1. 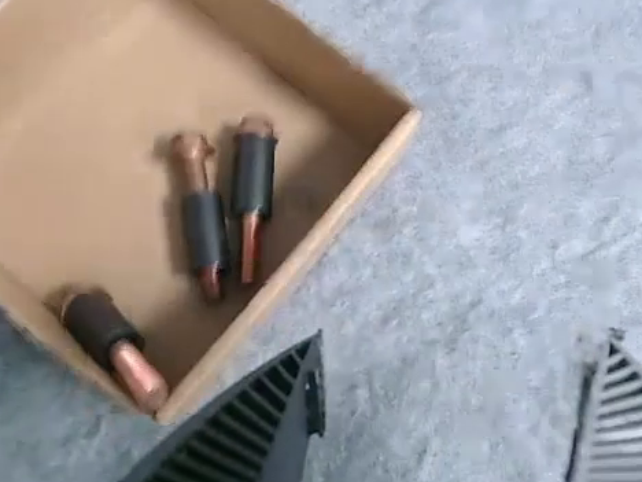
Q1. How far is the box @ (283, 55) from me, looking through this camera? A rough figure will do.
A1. Depth: 28 cm.

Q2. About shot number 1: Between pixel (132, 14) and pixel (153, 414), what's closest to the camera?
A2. That would be pixel (153, 414).

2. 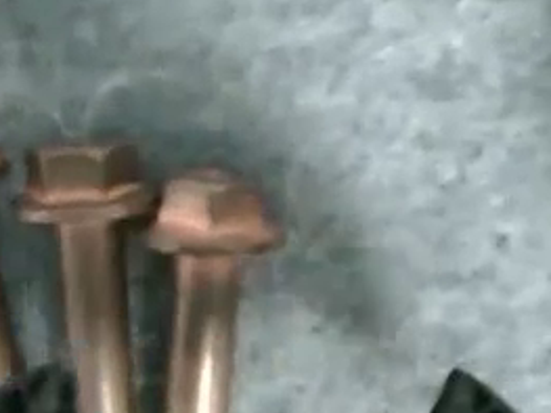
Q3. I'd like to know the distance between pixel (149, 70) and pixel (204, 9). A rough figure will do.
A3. Best guess: 1 cm.

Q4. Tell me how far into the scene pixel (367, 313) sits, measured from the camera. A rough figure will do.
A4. Depth: 14 cm.

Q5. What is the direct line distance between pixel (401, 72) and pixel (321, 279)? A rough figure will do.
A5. Roughly 3 cm in a straight line.

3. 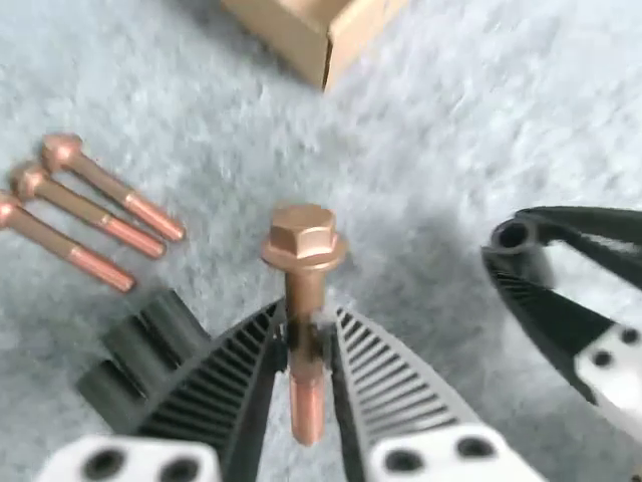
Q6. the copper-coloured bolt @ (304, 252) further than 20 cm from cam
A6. Nope.

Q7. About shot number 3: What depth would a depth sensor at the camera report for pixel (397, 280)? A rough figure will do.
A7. Close to 22 cm.

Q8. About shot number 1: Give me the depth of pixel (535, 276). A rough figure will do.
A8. Somewhere near 28 cm.

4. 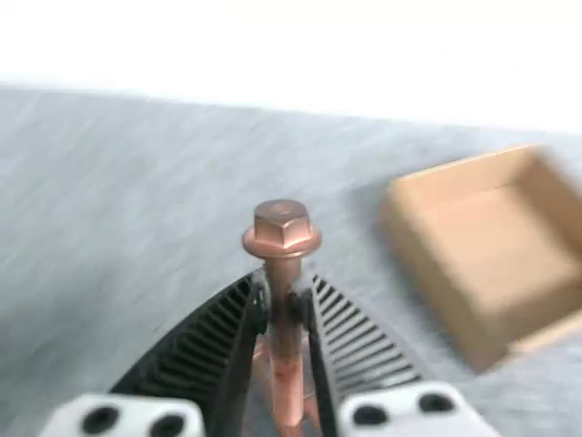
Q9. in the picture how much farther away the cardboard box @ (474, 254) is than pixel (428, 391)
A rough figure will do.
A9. It's 29 cm farther away.

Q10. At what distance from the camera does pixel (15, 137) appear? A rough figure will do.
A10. About 40 cm.

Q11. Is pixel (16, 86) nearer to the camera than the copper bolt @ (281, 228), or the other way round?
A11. It looks like the copper bolt @ (281, 228) is nearer.

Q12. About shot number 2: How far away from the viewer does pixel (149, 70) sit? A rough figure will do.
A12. Roughly 14 cm.

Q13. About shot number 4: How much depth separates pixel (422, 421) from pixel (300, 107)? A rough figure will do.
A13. by 39 cm

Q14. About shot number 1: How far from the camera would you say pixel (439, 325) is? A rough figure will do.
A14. 28 cm or so.

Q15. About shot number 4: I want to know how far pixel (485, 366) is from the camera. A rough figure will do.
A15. Somewhere near 27 cm.

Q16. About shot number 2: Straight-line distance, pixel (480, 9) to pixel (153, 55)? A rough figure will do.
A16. Looks like 5 cm.

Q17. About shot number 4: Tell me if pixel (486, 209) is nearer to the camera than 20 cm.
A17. Nope.

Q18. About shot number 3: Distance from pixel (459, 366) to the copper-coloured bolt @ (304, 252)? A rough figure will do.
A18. The distance is about 15 cm.

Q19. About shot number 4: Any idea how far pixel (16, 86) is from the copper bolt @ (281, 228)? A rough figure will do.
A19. 48 cm

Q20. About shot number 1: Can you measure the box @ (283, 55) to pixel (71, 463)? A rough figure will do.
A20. Approximately 19 cm.

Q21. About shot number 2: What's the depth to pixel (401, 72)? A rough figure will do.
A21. I'd say 14 cm.

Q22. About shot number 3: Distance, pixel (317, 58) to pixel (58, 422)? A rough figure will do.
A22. Somewhere around 21 cm.

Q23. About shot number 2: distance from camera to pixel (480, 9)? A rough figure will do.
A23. 13 cm or so.

